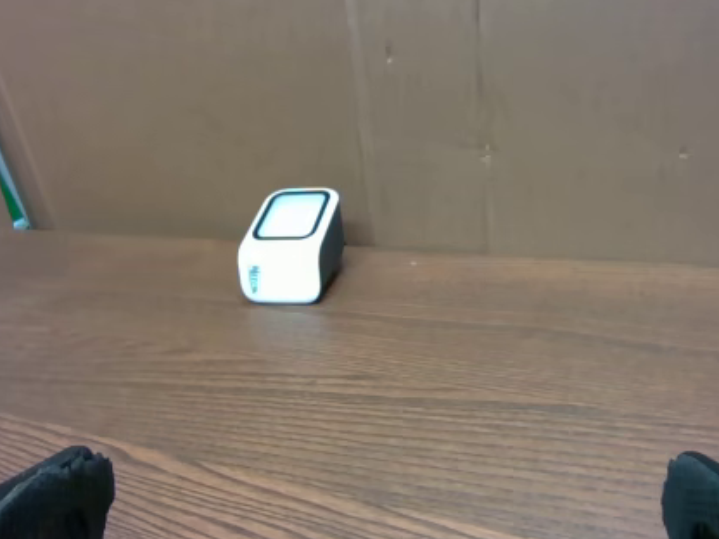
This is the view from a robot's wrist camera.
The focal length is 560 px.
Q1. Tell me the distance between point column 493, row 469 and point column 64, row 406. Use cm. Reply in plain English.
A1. About 34.8cm.

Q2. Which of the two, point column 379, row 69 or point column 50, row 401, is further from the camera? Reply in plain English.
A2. Point column 379, row 69 is more distant.

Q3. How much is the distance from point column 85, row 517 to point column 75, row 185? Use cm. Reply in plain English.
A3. approx 96.1cm

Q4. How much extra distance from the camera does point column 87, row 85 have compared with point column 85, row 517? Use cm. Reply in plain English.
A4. by 74.1cm

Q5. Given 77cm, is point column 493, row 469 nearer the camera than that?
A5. Yes

